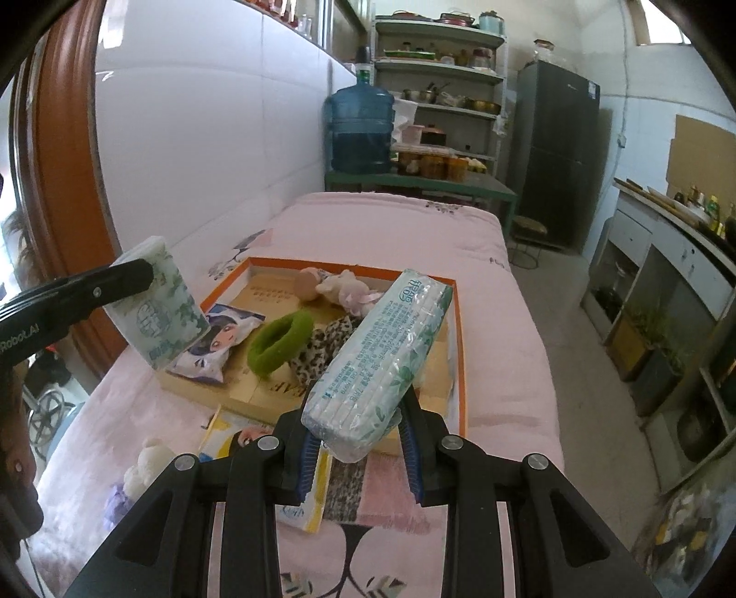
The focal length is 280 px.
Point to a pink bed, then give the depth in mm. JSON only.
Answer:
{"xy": [391, 226], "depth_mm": 572}

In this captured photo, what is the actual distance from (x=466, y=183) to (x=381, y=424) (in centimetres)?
118.5

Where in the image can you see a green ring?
(281, 341)

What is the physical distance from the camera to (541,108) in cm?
128.3

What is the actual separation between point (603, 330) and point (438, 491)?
1.54 meters

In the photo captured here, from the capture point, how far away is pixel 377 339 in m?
0.10

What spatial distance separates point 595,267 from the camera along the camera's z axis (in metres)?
1.14

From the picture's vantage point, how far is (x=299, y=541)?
150 mm

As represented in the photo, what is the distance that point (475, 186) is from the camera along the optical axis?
100.4 centimetres

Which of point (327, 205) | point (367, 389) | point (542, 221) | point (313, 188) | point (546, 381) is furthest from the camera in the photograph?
point (542, 221)

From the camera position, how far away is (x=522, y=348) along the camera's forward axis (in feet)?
1.00

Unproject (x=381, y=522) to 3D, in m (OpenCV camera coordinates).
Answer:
(0.013, 0.149, 0.164)

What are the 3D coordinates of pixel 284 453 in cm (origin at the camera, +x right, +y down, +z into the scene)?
(-2.3, 4.1, 7.5)

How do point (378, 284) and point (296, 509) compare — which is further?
point (378, 284)

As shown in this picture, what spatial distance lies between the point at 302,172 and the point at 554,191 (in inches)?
73.72

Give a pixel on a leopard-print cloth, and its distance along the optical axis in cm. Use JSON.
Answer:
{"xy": [322, 345], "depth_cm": 25.7}

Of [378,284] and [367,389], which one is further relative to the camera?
[378,284]

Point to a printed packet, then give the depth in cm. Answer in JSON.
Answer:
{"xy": [216, 341], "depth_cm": 26.6}

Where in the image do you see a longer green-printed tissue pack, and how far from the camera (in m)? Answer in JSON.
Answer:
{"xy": [382, 359], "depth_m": 0.095}

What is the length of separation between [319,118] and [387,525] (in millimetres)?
1175

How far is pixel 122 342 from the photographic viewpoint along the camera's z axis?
0.28 meters

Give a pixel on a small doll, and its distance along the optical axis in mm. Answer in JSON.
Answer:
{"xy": [341, 288], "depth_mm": 321}

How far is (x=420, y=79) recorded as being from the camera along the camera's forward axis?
164.5cm
